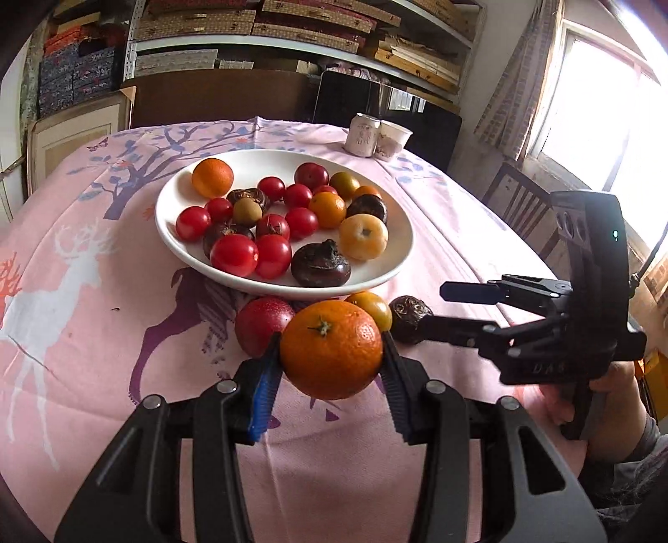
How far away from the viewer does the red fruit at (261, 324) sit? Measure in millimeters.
135 millimeters

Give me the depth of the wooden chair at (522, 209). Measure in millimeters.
751 millimeters

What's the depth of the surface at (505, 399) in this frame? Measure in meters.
0.064 meters

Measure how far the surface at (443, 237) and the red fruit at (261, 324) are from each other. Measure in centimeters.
28.3 centimeters

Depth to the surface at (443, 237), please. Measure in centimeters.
32.6 centimeters

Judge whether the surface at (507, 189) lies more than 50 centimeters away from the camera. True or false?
True

